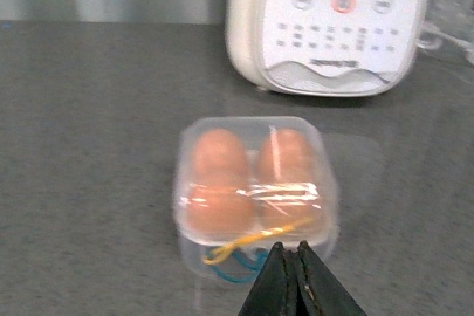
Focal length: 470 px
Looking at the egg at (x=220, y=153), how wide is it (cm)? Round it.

approximately 4 centimetres

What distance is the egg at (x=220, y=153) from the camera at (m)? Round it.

approximately 0.31 metres

